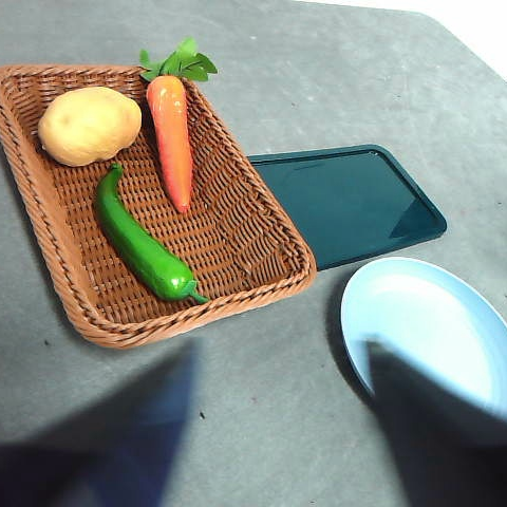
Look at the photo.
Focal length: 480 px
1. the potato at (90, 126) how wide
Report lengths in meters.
About 0.065 meters
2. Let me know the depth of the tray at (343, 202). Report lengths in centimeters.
About 56.6 centimeters
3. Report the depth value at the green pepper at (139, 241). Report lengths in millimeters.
About 382 millimeters
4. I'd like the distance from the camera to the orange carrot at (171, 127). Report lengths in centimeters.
About 46.6 centimeters
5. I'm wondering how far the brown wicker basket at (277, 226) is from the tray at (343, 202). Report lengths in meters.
About 0.169 meters
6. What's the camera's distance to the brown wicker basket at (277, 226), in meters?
About 0.420 meters
